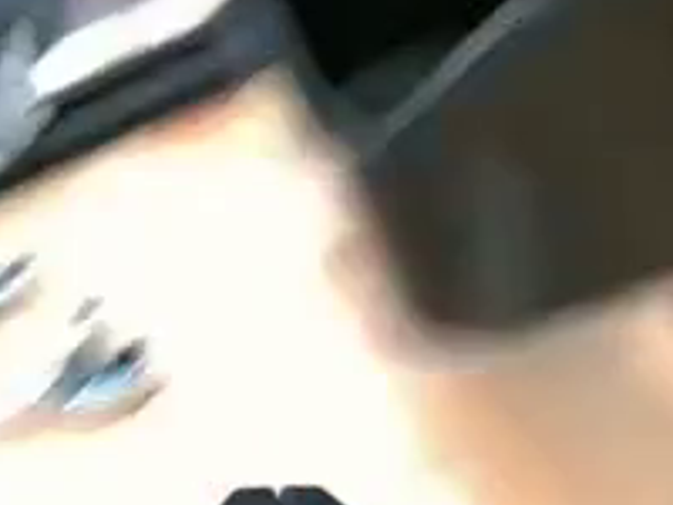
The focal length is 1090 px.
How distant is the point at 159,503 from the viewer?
40.5 centimetres

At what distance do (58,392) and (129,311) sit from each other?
0.059 m

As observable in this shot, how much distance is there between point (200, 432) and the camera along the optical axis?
16.90 inches

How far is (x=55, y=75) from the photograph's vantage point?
70.5 centimetres

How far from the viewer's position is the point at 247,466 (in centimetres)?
40.9

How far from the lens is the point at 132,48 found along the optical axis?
71.0cm

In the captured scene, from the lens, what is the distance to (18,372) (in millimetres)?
496

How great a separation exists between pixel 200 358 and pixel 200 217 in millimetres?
110

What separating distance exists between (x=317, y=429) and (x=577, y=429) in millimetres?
94

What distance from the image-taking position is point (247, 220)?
540mm

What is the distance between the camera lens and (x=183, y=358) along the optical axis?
0.469 m

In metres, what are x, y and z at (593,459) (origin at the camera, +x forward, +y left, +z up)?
(0.369, -0.083, -0.069)

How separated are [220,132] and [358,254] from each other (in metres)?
0.162

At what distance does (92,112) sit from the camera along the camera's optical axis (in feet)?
2.128

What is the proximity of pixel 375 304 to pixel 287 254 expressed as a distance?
0.210ft

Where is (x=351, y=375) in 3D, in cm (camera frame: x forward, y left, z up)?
(43.2, -0.5, -4.9)

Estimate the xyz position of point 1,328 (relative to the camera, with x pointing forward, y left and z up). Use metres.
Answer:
(0.527, 0.168, -0.038)

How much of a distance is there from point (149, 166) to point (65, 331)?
13.5 centimetres
